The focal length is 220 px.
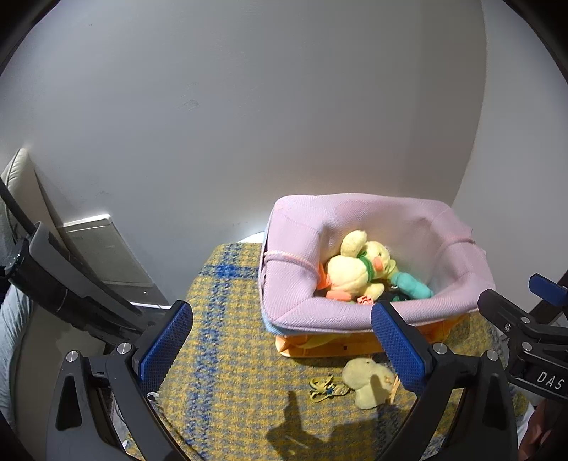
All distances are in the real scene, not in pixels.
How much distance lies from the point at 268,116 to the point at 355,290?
0.999 ft

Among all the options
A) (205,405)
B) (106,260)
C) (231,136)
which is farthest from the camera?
(106,260)

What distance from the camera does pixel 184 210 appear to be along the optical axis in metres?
0.44

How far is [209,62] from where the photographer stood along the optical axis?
0.25 metres

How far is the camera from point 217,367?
0.852ft

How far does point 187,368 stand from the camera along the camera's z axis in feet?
0.84

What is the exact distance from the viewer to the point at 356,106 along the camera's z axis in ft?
1.00

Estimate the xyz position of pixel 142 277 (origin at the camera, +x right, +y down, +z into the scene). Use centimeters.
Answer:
(-47.2, 14.3, 61.1)

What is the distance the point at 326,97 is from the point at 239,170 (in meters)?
0.20

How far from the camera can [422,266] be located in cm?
29.6

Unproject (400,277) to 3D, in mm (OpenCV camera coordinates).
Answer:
(178, 66, 292)

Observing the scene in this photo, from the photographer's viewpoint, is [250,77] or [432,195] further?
[432,195]

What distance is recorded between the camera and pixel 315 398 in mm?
223

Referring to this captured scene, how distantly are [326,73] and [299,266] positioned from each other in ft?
0.97

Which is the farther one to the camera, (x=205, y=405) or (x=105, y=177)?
(x=105, y=177)

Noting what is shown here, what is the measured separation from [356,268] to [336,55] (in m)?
0.33

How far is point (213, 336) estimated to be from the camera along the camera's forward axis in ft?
0.97
